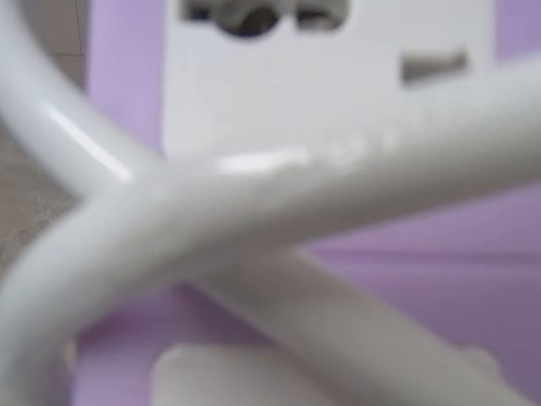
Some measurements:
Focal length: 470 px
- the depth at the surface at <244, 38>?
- 7 cm
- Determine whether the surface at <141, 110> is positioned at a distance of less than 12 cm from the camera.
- Yes
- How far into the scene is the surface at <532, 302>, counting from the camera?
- 5 cm
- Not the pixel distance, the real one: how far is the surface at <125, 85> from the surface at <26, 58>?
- 1 cm
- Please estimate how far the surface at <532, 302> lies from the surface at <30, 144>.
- 6 cm
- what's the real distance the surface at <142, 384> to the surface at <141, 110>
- 3 cm
